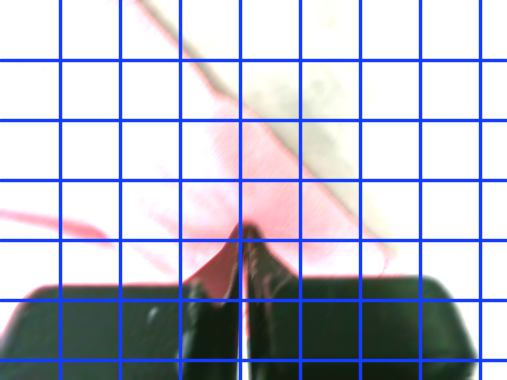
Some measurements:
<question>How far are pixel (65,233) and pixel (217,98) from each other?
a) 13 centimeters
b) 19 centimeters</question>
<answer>a</answer>
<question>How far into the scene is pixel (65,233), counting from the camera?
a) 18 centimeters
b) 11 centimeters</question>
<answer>a</answer>
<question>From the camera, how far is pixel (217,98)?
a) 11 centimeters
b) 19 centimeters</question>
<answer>a</answer>
